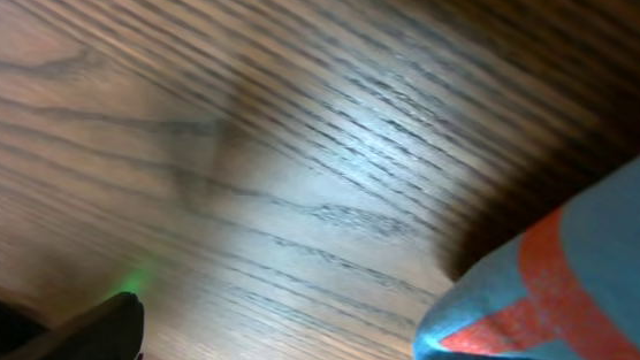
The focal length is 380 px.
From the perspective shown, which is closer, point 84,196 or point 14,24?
point 14,24

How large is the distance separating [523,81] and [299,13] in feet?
0.13

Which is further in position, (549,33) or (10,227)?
(10,227)

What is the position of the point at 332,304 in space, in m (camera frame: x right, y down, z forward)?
(0.004, 0.038, 0.115)

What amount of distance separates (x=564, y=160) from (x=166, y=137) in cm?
8.7

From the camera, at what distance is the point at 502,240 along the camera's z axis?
83 mm

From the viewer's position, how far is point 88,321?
0.239 ft

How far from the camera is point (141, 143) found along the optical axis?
9.7 centimetres

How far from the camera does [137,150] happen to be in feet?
0.33

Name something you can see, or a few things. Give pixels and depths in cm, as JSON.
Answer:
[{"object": "T-shirt", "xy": [581, 303], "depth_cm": 6.1}]

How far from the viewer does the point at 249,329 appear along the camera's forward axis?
0.14 m

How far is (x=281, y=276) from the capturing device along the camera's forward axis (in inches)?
4.50

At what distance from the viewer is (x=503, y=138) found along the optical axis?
6.9cm

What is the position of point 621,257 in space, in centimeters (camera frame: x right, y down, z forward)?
(4.5, 1.1, 5.6)

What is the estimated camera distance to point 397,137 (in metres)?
0.07

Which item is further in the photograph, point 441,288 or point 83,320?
point 441,288

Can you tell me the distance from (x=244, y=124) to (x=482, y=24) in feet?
0.17

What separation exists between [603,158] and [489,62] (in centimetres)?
2.7
